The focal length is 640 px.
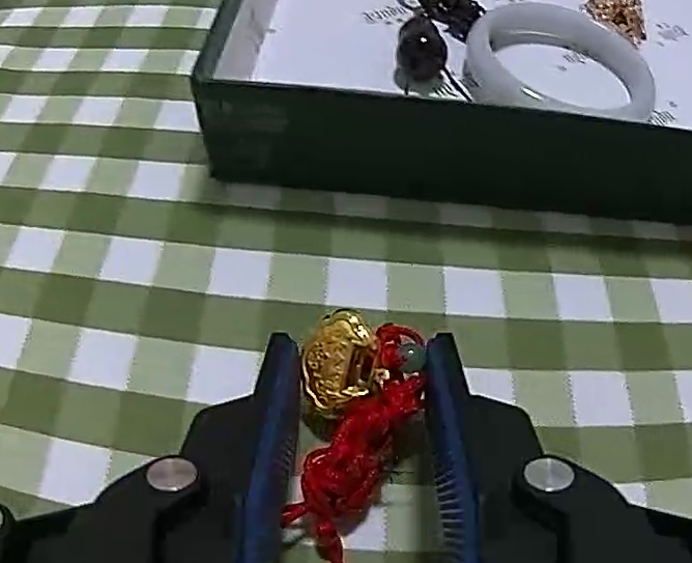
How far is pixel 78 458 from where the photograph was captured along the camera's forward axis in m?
0.125

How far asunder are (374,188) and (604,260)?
0.217ft

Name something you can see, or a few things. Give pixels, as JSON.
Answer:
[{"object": "red cord", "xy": [370, 441]}]

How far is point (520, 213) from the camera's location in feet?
0.565

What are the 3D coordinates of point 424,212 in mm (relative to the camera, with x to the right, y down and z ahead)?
(21, -19, 170)

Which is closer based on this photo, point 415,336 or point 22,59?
point 415,336

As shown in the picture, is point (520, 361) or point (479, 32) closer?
point (520, 361)

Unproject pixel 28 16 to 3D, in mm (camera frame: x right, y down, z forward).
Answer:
(-133, -105, 224)

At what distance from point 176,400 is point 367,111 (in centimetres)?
8.0

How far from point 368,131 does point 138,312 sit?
71 mm

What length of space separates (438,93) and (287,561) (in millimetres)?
147

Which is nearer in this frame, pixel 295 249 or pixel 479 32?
pixel 295 249

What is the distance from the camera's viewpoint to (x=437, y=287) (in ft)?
0.513

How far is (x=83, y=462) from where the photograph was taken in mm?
125

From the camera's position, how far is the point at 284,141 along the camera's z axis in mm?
159

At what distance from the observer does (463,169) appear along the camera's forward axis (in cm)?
16.2

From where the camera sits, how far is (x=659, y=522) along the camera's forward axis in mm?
70

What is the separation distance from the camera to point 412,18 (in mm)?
206
